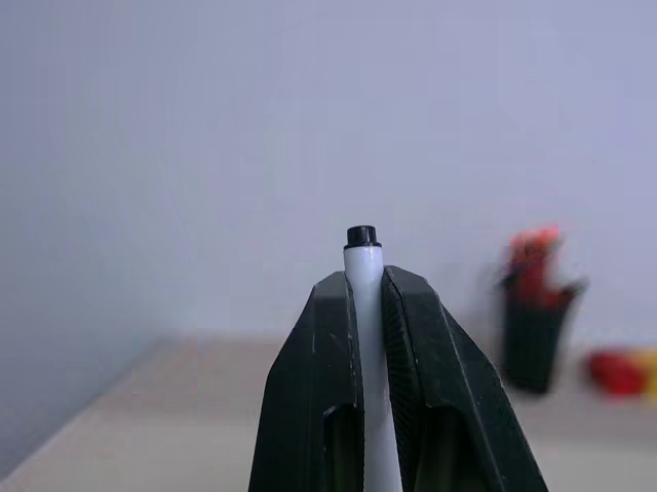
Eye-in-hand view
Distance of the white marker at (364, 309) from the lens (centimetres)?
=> Approximately 9.4 centimetres.
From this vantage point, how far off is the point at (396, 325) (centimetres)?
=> Approximately 7.6 centimetres.
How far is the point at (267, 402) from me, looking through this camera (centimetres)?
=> Approximately 6.3 centimetres.
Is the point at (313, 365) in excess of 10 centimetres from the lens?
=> No.
